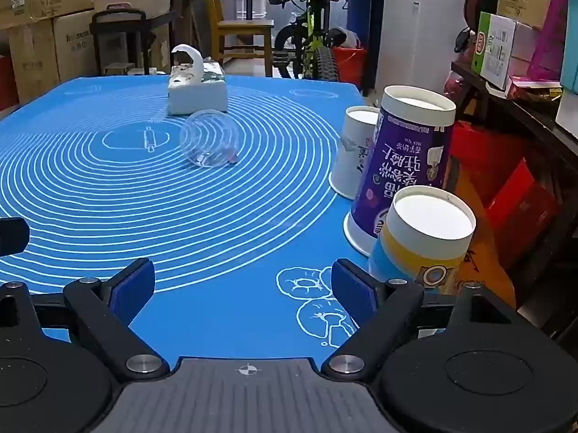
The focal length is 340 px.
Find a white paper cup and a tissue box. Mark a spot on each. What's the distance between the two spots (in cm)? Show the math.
White paper cup: at (359, 124), depth ≈ 29.4 cm
Tissue box: at (191, 93), depth ≈ 49.4 cm
Gap across the image ≈ 20.2 cm
Depth gap = 49.4 − 29.4 = 20.0 cm
Straight-line distance = √(gap across the image² + depth gap²) = √(20.2² + 20.0²) = 28.4 cm
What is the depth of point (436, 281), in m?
0.16
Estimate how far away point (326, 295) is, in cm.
22.4
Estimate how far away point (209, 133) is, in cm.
45.5
